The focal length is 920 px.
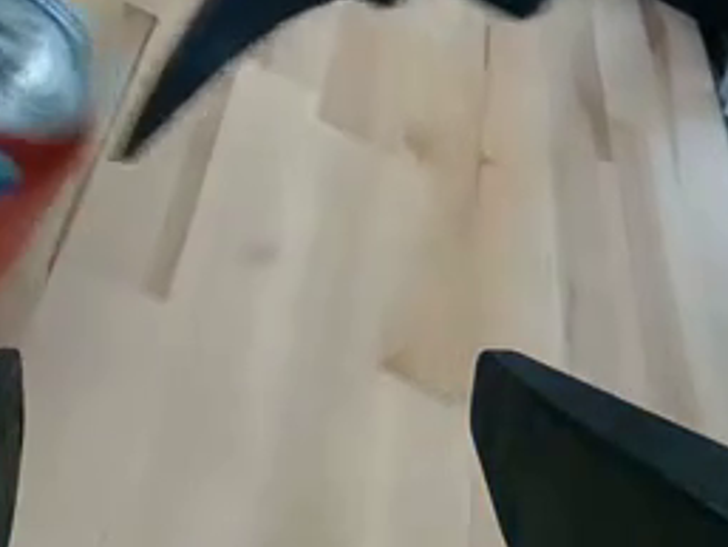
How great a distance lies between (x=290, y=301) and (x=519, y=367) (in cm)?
26.4

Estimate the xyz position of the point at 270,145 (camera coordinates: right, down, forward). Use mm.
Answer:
(-42, -57, 410)

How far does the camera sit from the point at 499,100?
1.733 ft

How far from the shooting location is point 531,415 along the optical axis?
0.098 metres

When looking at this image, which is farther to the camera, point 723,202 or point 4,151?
point 723,202

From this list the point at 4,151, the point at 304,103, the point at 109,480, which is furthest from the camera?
the point at 304,103

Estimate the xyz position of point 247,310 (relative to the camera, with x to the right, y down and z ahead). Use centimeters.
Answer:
(-4.5, 1.4, 35.1)

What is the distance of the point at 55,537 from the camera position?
0.868ft

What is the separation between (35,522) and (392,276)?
192mm

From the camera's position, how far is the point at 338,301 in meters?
0.380

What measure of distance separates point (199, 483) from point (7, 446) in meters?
0.216

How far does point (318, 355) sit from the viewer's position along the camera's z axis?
0.359 meters

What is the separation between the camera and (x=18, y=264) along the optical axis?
30.8 centimetres

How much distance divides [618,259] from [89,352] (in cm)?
29.5

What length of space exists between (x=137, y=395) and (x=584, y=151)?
32.4cm

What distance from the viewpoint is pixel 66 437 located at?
28.3 centimetres

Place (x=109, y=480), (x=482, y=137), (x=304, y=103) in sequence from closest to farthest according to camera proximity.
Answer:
(x=109, y=480) → (x=304, y=103) → (x=482, y=137)

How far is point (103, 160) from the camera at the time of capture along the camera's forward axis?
355mm

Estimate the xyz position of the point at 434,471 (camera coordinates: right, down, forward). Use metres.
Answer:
(0.024, 0.073, 0.357)

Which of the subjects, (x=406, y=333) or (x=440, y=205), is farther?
(x=440, y=205)

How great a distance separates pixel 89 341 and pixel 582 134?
1.118 feet

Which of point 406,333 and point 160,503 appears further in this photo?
point 406,333

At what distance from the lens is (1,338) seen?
0.947 feet
